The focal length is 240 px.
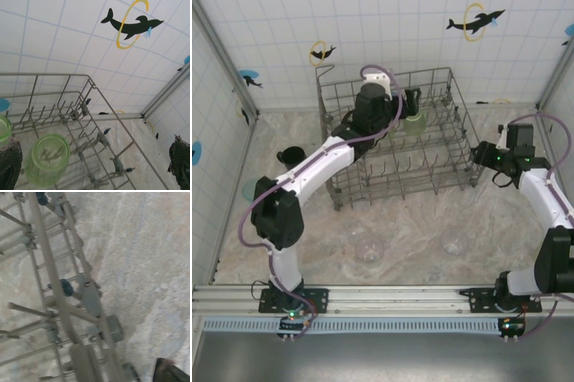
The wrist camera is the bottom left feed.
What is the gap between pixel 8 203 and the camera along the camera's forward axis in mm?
335

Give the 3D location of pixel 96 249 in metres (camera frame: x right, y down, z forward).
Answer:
(0.001, -0.044, 0.285)

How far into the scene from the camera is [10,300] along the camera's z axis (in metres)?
0.300

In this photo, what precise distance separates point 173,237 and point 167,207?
3.7 centimetres

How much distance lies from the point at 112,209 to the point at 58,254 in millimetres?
84

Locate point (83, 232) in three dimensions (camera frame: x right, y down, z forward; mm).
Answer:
(-15, -67, 297)

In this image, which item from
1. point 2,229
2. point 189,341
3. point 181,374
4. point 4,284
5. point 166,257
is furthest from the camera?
point 2,229

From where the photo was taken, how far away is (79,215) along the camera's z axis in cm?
30.4

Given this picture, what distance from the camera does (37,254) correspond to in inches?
12.01

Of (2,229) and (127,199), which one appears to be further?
(2,229)

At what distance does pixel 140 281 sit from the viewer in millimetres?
262

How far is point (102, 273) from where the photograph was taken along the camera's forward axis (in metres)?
0.275

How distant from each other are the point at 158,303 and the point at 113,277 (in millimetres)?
55

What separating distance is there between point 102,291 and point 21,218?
14.7 cm

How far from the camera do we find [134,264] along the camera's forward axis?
0.879 ft

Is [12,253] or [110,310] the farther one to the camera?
[12,253]

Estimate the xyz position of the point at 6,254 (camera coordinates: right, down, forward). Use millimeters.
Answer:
(-121, -45, 319)

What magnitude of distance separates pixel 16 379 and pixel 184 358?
18.0 cm

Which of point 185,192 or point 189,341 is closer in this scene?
point 189,341

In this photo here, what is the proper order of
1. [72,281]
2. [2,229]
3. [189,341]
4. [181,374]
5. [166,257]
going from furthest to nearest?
[2,229], [72,281], [166,257], [189,341], [181,374]

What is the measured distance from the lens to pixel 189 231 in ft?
0.856

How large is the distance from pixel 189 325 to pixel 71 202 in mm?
203

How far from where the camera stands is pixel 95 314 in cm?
18.2
